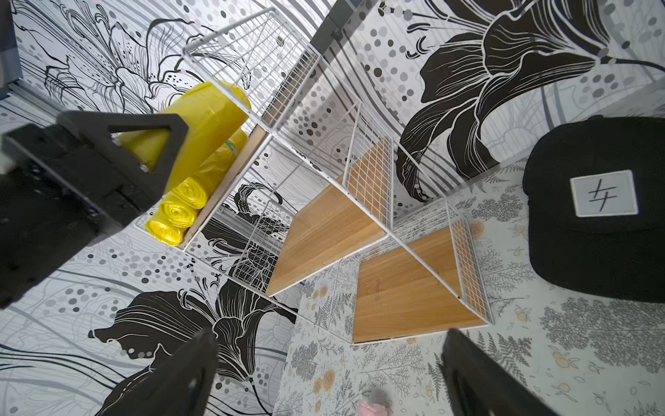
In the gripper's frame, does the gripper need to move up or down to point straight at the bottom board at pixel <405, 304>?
Down.

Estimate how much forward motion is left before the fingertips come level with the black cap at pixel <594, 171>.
21.1 cm.

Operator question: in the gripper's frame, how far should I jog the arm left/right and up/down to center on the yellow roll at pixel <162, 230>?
Left: 25.0 cm, then down: 9.4 cm.

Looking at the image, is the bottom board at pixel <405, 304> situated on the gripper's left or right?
Right.

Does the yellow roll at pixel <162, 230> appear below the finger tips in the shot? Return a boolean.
False.

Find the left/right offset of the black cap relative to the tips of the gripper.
Right: 31.9 cm.

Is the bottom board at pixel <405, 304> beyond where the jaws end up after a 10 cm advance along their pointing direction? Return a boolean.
True

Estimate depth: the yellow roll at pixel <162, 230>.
34.6 cm.

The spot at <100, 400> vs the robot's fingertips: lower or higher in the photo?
Lower.

